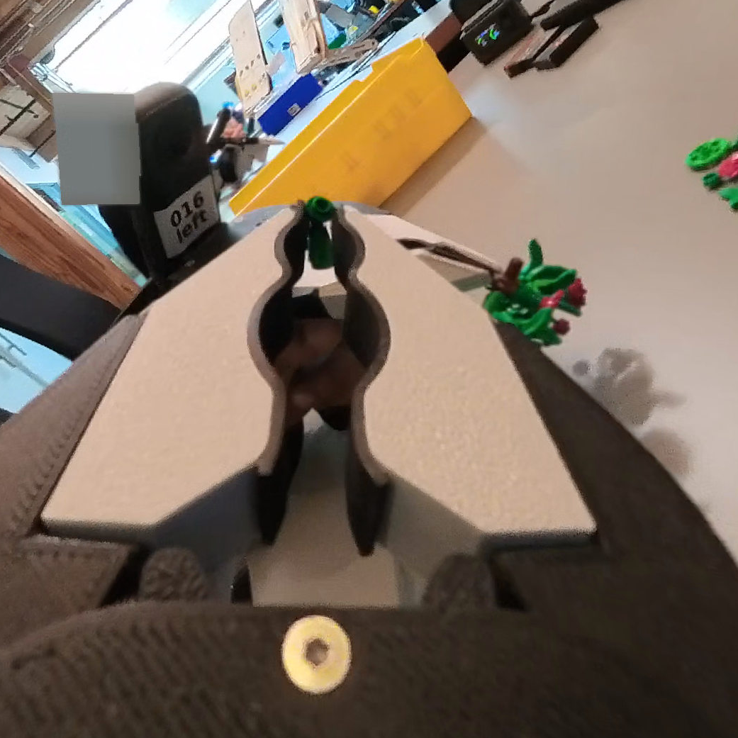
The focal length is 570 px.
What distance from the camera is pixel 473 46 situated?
680 mm

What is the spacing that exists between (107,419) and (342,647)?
42mm

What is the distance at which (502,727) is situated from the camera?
0.053 m

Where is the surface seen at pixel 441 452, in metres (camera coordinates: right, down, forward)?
(0.009, 0.010, 0.077)

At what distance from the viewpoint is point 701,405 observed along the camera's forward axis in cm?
19.6

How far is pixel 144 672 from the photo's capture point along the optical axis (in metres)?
0.053

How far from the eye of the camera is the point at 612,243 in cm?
28.1

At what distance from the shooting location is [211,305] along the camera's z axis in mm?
95

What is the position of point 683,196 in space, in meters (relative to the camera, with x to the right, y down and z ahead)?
(0.145, -0.083, 0.268)

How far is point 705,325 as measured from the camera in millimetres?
215

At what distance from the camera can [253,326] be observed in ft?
0.302

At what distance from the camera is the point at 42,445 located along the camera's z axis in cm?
7.3

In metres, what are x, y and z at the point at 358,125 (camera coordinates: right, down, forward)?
(-0.012, -0.252, 0.548)

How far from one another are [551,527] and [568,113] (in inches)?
16.78
